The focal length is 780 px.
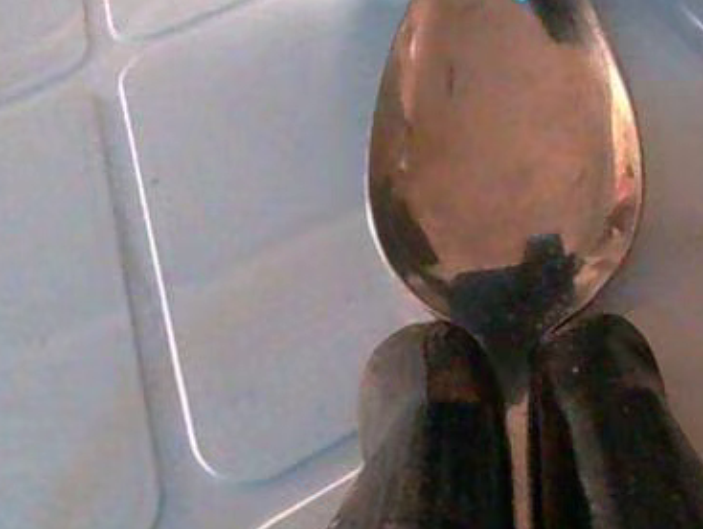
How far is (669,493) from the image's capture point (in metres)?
0.06

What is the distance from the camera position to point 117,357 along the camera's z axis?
121 millimetres

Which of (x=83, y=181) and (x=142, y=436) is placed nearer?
(x=142, y=436)

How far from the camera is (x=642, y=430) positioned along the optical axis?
2.59 inches

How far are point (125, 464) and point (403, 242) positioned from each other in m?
0.05

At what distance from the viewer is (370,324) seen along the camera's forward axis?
0.11m

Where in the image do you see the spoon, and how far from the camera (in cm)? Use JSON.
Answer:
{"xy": [502, 125], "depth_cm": 10.7}

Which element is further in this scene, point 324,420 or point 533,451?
point 324,420

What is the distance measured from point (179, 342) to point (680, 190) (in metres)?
0.08

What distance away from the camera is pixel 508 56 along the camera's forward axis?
0.360 feet

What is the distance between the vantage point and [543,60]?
0.357 ft

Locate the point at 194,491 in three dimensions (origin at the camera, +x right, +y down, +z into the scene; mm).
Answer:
(-21, 30, 105)

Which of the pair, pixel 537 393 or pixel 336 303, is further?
pixel 336 303

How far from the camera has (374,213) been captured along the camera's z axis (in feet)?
0.37

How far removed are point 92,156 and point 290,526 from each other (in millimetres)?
80

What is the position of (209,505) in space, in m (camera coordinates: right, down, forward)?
(-0.018, 0.032, 0.103)

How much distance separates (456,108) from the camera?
0.11m

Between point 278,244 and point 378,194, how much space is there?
0.02 m
